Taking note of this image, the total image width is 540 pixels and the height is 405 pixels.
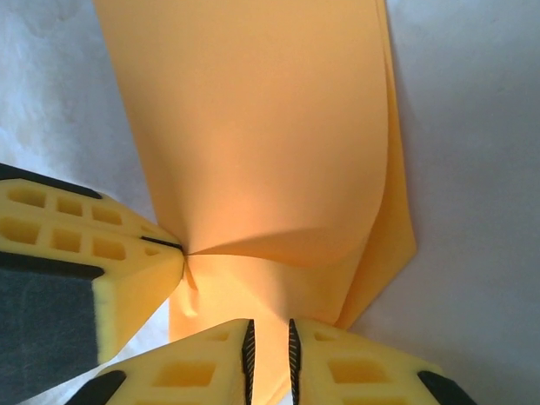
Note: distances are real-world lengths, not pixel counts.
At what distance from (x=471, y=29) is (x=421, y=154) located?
2.4cm

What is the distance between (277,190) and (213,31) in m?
0.050

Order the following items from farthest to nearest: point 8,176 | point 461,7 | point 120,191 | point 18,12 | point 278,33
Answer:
point 18,12 → point 120,191 → point 8,176 → point 278,33 → point 461,7

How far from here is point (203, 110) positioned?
0.359 feet

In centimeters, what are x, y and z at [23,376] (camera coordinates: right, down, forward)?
(-6.9, 4.9, 9.4)

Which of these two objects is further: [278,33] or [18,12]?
[18,12]

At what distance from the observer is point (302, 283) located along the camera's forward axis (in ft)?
0.323

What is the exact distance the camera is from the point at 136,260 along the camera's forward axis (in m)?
0.106

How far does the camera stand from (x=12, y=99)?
0.208m

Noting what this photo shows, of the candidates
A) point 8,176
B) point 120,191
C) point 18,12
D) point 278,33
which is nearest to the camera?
point 278,33

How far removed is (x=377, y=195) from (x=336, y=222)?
1.3 cm

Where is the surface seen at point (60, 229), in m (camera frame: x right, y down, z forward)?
(-0.062, 0.008, 0.100)

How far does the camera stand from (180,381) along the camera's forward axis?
0.070 metres

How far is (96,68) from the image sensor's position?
0.143 meters

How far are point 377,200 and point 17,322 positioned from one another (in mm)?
95

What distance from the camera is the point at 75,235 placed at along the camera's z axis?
0.337ft

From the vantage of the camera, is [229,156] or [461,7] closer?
[461,7]

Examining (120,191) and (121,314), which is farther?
(120,191)

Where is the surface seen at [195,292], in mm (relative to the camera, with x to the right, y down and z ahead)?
(-29, 34, 131)

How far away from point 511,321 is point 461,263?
1.4cm

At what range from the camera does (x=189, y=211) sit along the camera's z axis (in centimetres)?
12.5

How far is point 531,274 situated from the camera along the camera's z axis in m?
0.065

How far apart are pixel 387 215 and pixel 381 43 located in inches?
1.49
